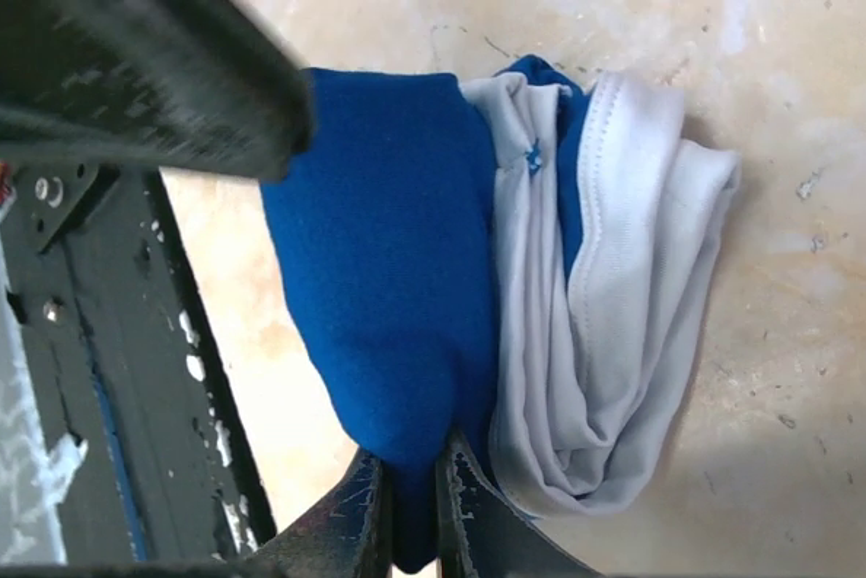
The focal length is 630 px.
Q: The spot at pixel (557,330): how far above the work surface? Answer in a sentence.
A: The spot at pixel (557,330) is 1.9 cm above the work surface.
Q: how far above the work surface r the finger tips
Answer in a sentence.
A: The tool tip's height over the work surface is 2.0 cm.
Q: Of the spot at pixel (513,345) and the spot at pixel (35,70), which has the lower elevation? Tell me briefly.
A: The one that's lower is the spot at pixel (513,345).
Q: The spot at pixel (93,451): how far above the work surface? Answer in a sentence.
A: Relative to the work surface, the height of the spot at pixel (93,451) is 0.0 cm.
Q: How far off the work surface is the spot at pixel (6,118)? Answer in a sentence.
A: Measured up from the work surface, the spot at pixel (6,118) is at 10.8 cm.
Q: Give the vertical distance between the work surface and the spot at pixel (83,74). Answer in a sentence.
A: Relative to the work surface, the height of the spot at pixel (83,74) is 10.7 cm.
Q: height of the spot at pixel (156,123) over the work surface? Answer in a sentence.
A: Relative to the work surface, the height of the spot at pixel (156,123) is 9.9 cm.
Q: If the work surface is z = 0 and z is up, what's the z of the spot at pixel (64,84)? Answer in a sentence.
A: The spot at pixel (64,84) is 10.7 cm above the work surface.
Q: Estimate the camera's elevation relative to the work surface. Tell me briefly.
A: The lens's height over the work surface is 14.3 cm.
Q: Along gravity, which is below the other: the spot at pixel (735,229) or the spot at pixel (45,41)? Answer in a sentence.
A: Of the spot at pixel (735,229) and the spot at pixel (45,41), the spot at pixel (735,229) is lower.
